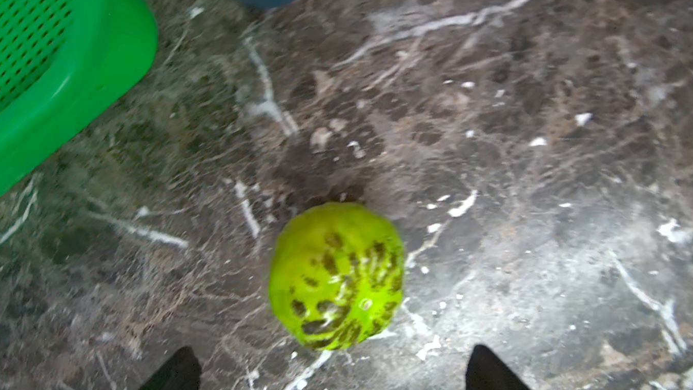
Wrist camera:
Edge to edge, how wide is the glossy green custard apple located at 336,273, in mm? 66
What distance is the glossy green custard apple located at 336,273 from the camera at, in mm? 160
